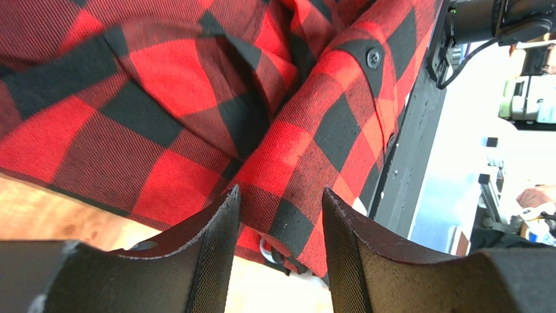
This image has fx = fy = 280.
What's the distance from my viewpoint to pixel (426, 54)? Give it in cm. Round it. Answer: ~41 cm
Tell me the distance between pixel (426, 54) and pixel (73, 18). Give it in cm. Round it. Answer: ~43 cm
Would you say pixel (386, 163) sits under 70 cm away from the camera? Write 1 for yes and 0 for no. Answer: 1
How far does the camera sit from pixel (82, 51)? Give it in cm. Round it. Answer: ~12 cm
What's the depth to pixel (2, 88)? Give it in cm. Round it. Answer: ~11 cm
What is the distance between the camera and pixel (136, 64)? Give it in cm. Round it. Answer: ~13 cm
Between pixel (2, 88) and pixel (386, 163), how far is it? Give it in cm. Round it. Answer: ~37 cm
